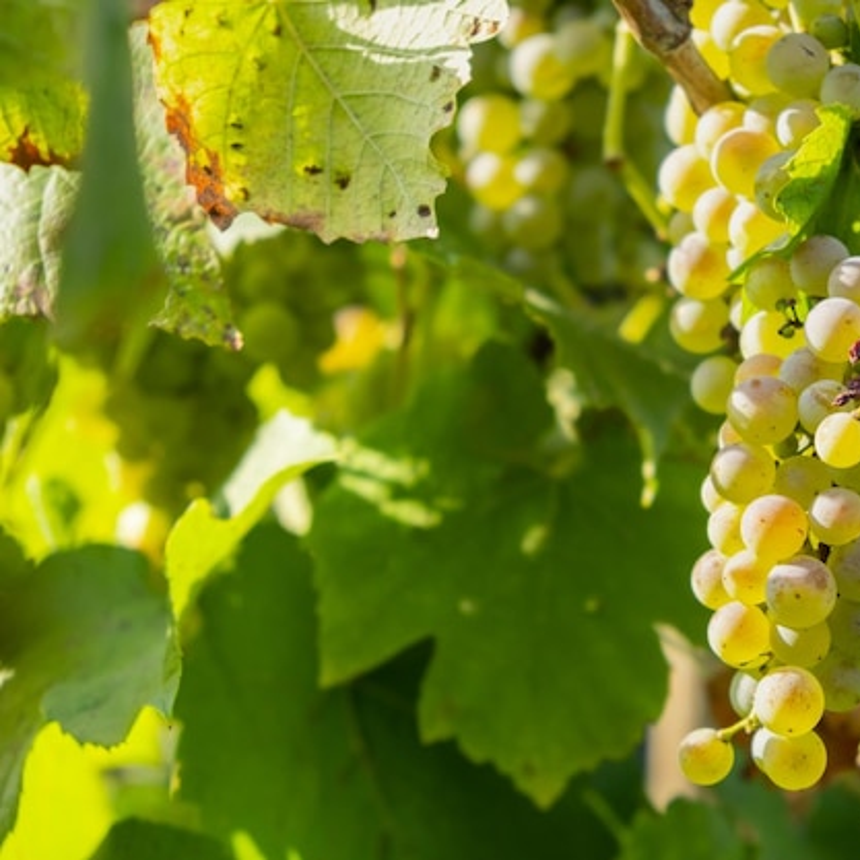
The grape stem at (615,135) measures 0.4 centimetres across.
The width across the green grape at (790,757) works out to 1.4 centimetres.
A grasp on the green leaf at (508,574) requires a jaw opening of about 10.0 centimetres.
